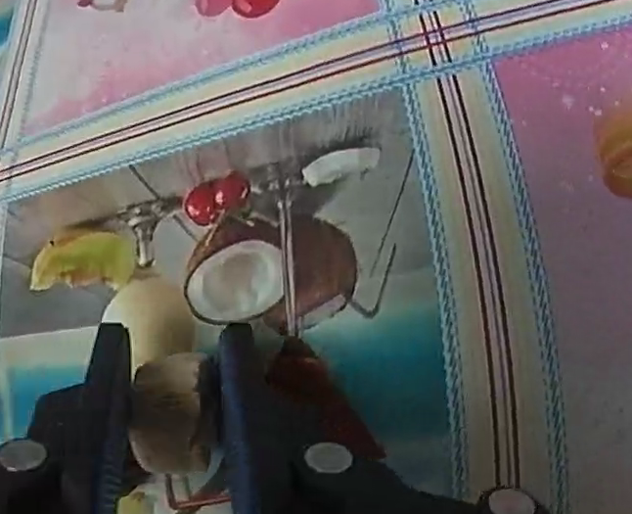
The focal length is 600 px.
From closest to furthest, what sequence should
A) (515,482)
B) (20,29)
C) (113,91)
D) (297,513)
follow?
(297,513) → (515,482) → (113,91) → (20,29)

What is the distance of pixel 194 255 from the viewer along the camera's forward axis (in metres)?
0.142

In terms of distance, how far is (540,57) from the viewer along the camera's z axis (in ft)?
0.415

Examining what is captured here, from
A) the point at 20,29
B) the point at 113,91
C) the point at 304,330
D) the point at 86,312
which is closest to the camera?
the point at 304,330

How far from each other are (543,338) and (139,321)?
0.092 meters

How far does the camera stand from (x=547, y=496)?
101 mm

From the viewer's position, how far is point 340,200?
5.25 inches

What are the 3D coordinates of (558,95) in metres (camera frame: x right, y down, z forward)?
(0.055, -0.033, 0.122)

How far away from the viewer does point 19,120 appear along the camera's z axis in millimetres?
184

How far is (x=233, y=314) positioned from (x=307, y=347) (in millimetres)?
20

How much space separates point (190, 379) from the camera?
0.115 metres

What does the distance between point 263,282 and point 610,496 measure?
0.087m

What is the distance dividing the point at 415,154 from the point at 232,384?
6.4cm

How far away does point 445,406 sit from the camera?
0.113 m

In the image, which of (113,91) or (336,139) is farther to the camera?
(113,91)

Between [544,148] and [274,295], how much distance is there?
0.067 meters

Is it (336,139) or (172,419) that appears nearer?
(172,419)

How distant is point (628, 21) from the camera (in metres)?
0.121

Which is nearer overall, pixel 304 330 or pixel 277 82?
pixel 304 330

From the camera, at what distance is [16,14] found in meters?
0.209

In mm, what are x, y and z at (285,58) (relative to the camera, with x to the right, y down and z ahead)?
(-7, -51, 151)

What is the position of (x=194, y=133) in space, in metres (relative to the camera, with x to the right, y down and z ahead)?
(-0.032, -0.032, 0.154)

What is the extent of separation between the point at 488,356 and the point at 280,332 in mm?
45
